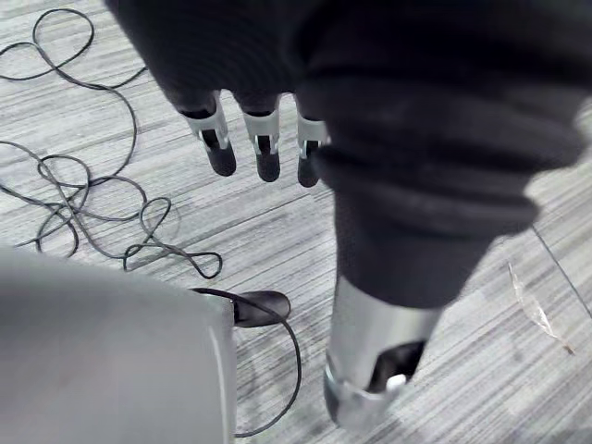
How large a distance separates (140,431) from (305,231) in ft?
1.526

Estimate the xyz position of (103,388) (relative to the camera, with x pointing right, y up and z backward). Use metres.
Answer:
(-0.110, -0.086, -0.154)

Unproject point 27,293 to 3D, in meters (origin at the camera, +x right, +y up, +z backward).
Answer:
(-0.151, -0.034, -0.152)

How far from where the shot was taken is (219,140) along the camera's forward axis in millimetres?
152

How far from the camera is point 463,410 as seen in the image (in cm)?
55.7

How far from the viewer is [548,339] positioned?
62.7 centimetres

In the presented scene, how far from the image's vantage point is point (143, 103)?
0.622 m

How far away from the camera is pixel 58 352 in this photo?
0.479ft

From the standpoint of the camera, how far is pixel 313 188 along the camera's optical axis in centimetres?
63.0

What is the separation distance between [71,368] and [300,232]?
0.472 metres

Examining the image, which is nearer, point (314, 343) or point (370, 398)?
point (370, 398)

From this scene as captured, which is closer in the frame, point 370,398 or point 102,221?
point 370,398

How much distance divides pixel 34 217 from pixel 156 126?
11.46 inches

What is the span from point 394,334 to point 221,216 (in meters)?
0.552

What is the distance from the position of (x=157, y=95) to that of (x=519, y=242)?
91.9cm

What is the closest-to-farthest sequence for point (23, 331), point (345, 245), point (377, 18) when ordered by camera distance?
point (377, 18) < point (345, 245) < point (23, 331)

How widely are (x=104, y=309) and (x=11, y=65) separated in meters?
0.788

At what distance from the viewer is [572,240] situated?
0.710 meters

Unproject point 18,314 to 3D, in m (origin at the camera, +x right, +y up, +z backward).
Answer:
(-0.146, -0.043, -0.142)

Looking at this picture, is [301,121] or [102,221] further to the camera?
[102,221]

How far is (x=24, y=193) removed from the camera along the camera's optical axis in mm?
540

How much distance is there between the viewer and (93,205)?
552mm

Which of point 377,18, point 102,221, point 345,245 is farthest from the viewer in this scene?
point 102,221
